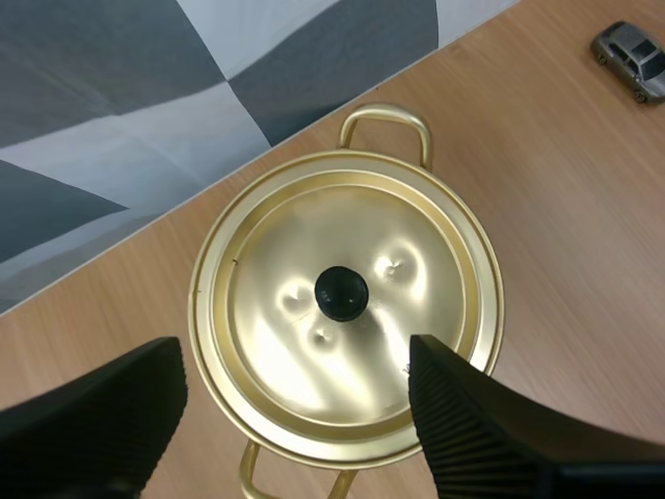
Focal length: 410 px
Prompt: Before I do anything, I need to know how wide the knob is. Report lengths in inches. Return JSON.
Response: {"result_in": 1.0}

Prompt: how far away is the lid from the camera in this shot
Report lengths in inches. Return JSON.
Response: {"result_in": 8.7}

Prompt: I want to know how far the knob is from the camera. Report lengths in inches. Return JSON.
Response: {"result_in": 7.6}

